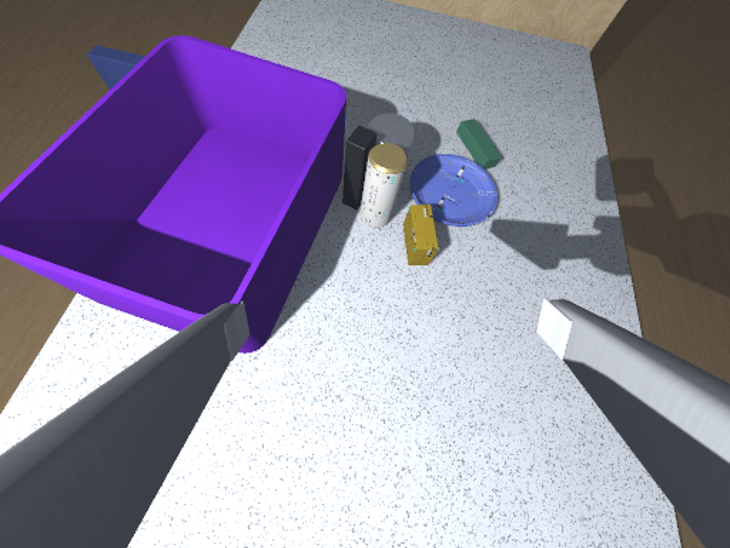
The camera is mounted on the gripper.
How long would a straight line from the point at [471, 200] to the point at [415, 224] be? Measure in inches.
approximately 6 inches
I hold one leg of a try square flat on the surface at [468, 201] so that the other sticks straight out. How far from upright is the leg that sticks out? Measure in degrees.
approximately 0°
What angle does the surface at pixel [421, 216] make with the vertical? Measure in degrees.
approximately 89°
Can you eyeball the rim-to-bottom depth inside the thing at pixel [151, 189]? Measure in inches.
approximately 6 inches
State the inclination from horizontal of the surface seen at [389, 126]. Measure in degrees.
approximately 0°
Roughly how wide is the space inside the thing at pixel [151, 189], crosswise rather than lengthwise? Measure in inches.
approximately 10 inches
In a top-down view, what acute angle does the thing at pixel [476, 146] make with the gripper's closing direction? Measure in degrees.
approximately 69°
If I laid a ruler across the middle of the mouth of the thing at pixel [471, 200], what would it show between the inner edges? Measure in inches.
approximately 6 inches
